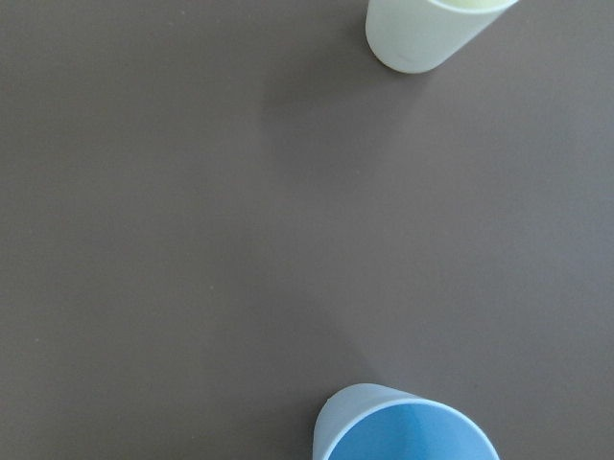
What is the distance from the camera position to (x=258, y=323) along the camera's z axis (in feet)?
0.784

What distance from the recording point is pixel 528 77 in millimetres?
268

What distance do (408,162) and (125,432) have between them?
210mm

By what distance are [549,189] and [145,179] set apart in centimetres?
23.0

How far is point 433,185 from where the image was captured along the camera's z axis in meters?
0.255

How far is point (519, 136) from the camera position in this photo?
0.263 metres

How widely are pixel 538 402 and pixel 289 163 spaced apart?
19.1cm

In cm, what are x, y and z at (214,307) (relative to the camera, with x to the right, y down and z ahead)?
(-5.0, 4.0, 23.8)

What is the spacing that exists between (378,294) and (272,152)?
0.323 feet

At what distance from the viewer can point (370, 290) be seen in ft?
0.805

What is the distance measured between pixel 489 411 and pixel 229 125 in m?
0.213

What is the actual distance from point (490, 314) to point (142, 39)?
25.0 centimetres

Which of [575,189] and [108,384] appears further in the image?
[575,189]

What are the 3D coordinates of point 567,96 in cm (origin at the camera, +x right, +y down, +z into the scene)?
(15.7, -8.2, 26.8)

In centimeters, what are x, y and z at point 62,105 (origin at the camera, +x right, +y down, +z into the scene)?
(-13.5, -7.0, 24.6)

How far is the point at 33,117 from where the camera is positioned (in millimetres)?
244

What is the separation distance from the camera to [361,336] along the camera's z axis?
242 millimetres

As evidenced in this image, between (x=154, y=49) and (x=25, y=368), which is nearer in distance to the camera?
(x=25, y=368)

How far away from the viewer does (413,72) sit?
26.0cm

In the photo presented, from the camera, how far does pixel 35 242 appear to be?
0.773 ft
